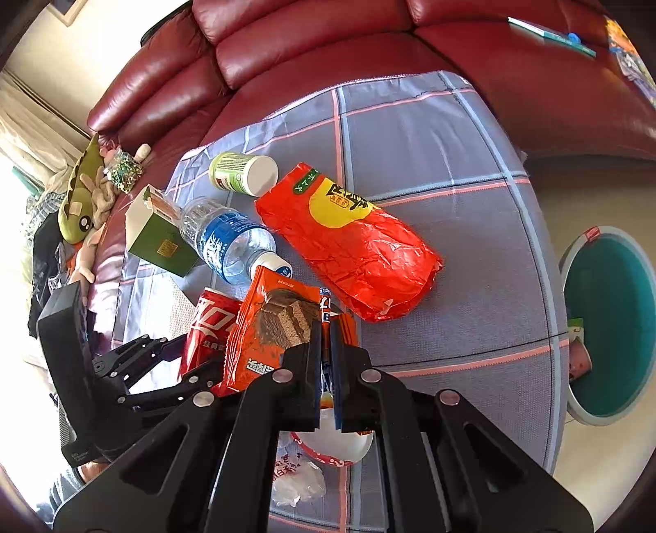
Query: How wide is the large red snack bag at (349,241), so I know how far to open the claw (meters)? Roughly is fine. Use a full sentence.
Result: The width across the large red snack bag at (349,241) works out to 0.08 meters.
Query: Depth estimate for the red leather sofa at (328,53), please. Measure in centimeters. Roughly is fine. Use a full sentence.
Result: The red leather sofa at (328,53) has a depth from the camera of 56 centimeters.
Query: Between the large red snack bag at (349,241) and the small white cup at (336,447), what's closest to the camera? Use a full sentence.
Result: In this photo, of the large red snack bag at (349,241) and the small white cup at (336,447), the one closer to the camera is the small white cup.
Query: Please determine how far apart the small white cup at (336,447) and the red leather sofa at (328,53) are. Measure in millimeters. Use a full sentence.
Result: The distance of the small white cup at (336,447) from the red leather sofa at (328,53) is about 864 millimeters.
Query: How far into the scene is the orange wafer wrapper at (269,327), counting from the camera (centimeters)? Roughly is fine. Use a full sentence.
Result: In camera coordinates, the orange wafer wrapper at (269,327) has a depth of 14 centimeters.
